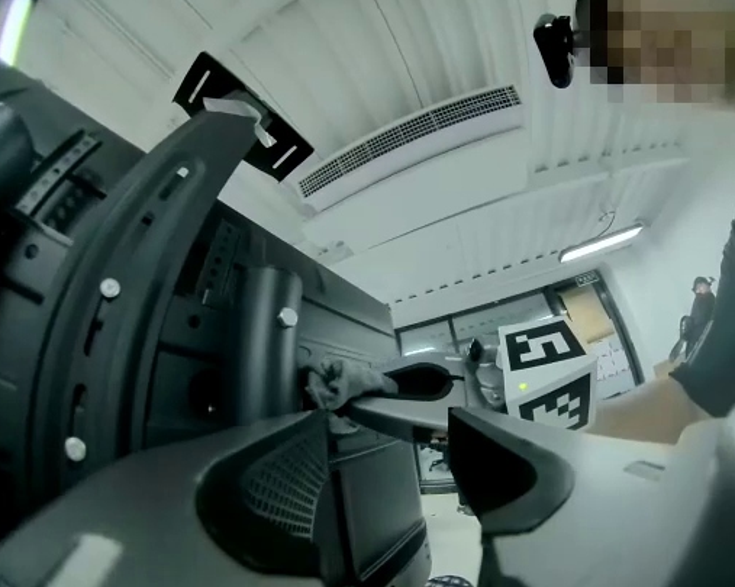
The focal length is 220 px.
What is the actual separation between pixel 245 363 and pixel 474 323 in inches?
143.43

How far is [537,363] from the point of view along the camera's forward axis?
114 millimetres

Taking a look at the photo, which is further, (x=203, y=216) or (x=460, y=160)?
(x=460, y=160)

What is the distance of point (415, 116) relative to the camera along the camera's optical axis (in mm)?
985

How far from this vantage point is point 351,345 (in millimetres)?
410

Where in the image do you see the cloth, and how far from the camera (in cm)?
(335, 380), 16.4 cm

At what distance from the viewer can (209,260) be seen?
0.211 meters

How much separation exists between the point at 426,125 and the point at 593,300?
347.5 cm

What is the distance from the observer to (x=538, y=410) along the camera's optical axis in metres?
0.098

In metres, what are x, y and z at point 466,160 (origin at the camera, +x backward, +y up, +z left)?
(-1.134, 0.815, -0.575)

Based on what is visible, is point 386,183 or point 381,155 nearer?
point 381,155

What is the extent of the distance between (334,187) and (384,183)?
314mm

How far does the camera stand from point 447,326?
11.248 ft

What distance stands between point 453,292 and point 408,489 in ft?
10.267

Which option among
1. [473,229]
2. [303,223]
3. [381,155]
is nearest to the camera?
[381,155]

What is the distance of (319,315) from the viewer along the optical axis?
0.381m

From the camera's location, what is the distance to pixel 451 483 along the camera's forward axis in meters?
2.333

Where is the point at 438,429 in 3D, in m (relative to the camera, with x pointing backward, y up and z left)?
(-0.133, -0.097, -0.049)
